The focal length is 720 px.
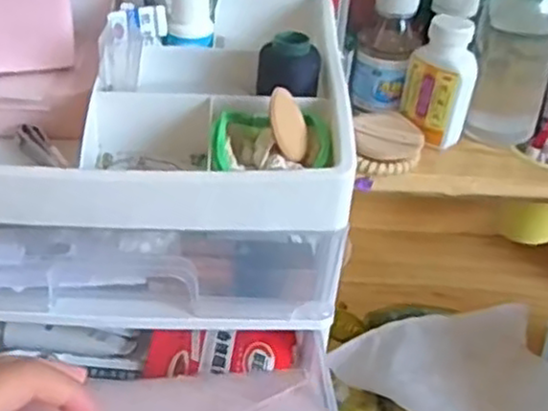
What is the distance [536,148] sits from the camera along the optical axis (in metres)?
0.547

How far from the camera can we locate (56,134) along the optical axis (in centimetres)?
36.8

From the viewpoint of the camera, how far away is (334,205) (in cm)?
32.8

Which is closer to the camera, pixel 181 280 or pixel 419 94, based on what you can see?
pixel 181 280

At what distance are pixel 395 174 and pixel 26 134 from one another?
0.251m

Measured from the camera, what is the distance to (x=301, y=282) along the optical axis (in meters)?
0.363

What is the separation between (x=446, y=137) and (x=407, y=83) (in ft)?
0.153

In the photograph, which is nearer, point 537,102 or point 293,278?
point 293,278

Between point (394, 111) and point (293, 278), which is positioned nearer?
point (293, 278)

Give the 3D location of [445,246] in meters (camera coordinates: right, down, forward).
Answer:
(0.150, 0.038, 0.659)

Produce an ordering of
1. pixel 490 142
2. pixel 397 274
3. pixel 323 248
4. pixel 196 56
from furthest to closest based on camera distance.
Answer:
pixel 397 274 → pixel 490 142 → pixel 196 56 → pixel 323 248

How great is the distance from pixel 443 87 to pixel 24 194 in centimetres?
30.6

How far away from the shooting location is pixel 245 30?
0.426 meters

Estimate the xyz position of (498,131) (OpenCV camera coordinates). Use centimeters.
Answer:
(16.1, -5.2, 54.8)

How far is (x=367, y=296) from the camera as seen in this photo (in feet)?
1.924

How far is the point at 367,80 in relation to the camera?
0.533 m

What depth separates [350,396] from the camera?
0.494 meters

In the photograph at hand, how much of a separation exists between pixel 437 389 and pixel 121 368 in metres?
0.203

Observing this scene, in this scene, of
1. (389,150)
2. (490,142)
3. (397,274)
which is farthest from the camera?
(397,274)

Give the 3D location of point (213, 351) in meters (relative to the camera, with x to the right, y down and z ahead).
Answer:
(-0.034, 0.082, 0.401)

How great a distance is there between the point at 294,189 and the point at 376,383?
8.34 inches

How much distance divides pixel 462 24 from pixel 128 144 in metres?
0.248

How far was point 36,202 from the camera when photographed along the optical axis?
0.313 metres
